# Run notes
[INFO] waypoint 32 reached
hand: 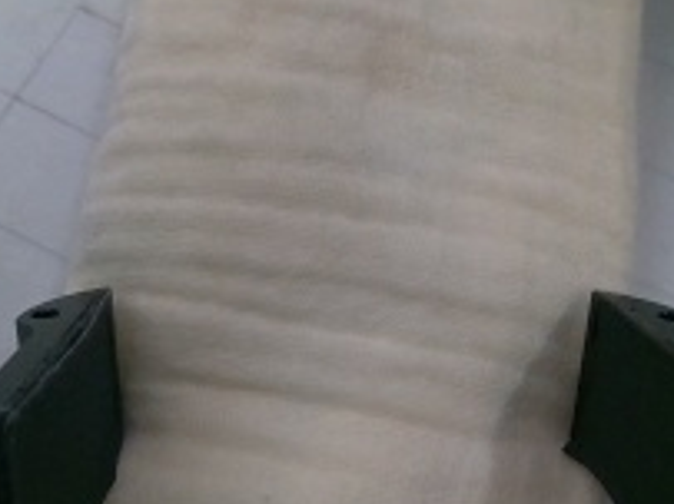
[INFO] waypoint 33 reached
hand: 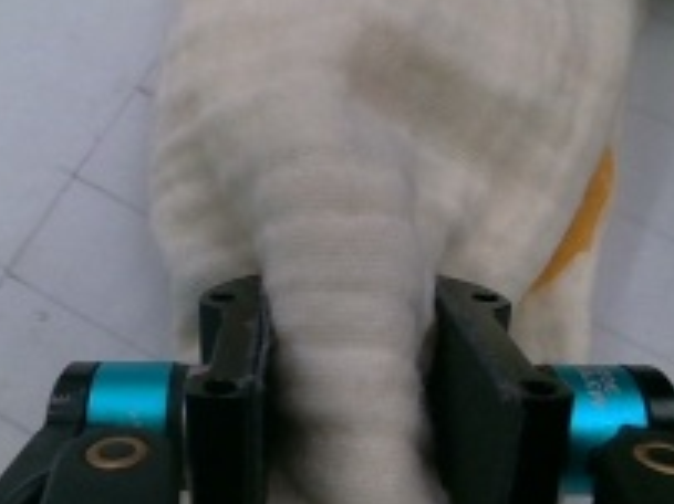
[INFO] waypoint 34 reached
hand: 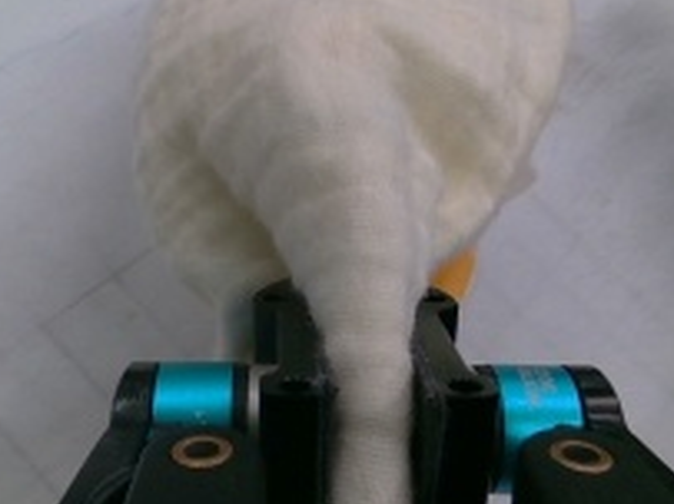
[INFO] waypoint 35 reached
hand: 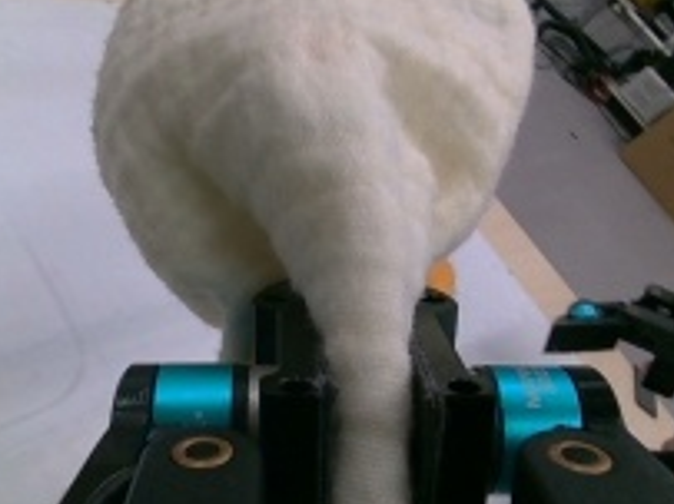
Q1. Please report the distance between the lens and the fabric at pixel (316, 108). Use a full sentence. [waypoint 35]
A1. The fabric at pixel (316, 108) lies at roughly 8.8 cm from the camera.

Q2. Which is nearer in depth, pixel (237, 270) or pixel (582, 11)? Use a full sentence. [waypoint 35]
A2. Of the two, pixel (237, 270) and pixel (582, 11), the one nearest the camera is pixel (237, 270).

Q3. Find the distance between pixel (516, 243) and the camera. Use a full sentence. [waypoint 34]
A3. By my estimate, pixel (516, 243) is 21.5 cm from the camera.

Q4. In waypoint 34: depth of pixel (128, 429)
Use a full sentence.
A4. Pixel (128, 429) lies at roughly 7.5 cm from the camera.

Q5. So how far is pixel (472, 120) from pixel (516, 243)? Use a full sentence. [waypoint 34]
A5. The direct distance between pixel (472, 120) and pixel (516, 243) works out to 12.3 cm.

